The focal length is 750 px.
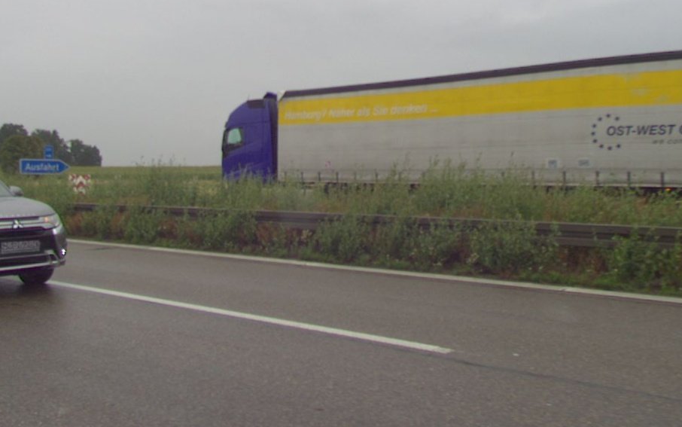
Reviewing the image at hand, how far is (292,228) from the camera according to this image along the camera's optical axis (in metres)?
13.2

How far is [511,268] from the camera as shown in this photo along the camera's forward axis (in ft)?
34.7

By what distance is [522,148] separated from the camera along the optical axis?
1902cm

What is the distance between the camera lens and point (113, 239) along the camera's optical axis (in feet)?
52.6

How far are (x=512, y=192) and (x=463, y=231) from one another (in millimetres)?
886

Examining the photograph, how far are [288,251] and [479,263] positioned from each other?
3.45 m

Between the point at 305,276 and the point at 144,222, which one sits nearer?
the point at 305,276

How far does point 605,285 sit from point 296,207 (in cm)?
591

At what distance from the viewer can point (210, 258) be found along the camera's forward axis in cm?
1296

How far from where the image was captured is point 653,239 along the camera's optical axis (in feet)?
31.5

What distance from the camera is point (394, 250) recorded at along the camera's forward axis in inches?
460

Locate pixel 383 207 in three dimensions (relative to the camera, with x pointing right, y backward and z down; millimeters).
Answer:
(692, -12613, -103)

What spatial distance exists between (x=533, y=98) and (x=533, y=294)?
384 inches

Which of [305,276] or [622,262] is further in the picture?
[305,276]

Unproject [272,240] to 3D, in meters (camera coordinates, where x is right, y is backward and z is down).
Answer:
(-1.19, -12.99, 0.45)

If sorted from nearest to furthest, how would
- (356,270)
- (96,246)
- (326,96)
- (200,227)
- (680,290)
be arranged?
(680,290), (356,270), (200,227), (96,246), (326,96)

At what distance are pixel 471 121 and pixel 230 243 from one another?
8626 mm

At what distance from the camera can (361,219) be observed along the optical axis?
40.1 ft

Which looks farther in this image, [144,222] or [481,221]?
[144,222]

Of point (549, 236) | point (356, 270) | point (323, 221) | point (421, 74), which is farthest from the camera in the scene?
point (421, 74)

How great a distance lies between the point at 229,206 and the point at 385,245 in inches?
178

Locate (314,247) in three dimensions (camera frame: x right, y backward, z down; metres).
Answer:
(-0.47, -12.85, 0.55)

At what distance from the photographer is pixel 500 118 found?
19.3m
